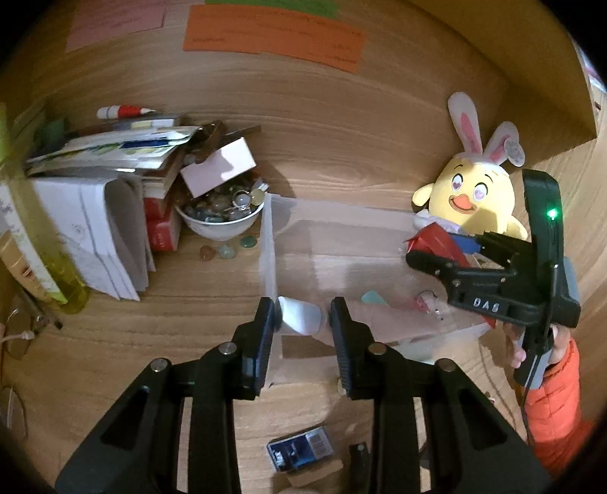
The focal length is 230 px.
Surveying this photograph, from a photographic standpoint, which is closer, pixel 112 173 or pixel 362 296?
pixel 112 173

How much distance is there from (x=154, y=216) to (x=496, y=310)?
30.0 centimetres

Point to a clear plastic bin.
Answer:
[342,235]

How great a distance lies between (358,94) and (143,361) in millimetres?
379

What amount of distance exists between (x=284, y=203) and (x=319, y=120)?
13.4cm

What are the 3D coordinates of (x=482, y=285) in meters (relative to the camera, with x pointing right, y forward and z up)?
(0.131, 0.131, -0.029)

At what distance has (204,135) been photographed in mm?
202

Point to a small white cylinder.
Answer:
[302, 319]

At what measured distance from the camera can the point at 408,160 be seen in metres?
0.34

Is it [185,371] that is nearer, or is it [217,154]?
[185,371]

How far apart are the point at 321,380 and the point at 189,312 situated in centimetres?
13.8

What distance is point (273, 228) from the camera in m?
0.25

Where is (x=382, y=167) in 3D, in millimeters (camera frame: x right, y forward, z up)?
(127, 345, 124)

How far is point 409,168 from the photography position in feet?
1.17

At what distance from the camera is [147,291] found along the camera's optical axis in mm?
199

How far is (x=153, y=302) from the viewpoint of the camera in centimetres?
19.3

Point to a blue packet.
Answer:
(300, 448)

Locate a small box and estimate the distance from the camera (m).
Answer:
[220,163], 0.208 m

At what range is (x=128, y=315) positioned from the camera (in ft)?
0.57

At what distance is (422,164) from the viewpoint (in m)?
0.35

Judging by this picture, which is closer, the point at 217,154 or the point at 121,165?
the point at 121,165
